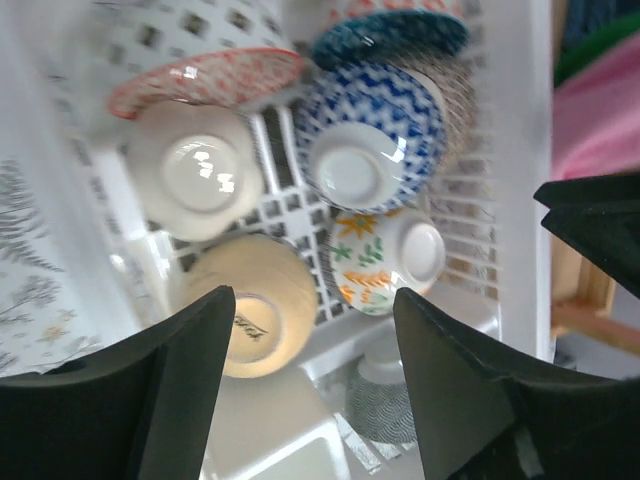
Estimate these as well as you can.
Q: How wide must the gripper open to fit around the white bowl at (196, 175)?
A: About 78 millimeters.
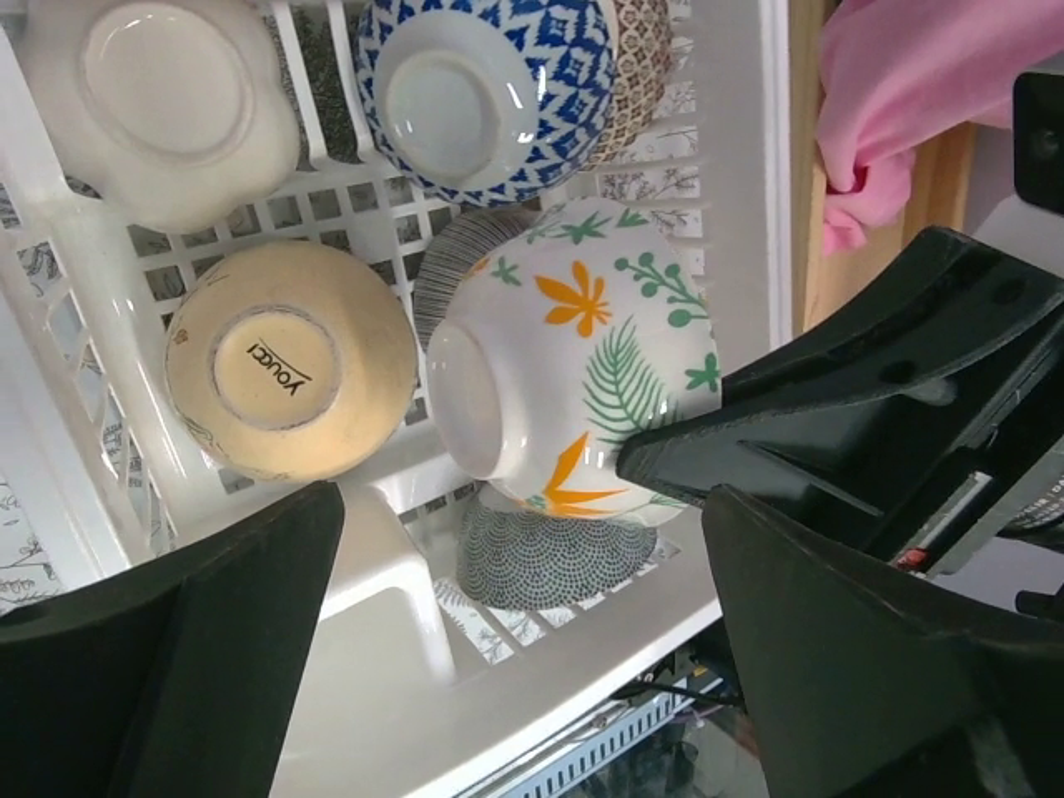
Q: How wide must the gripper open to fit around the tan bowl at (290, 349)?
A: About 96 millimeters.
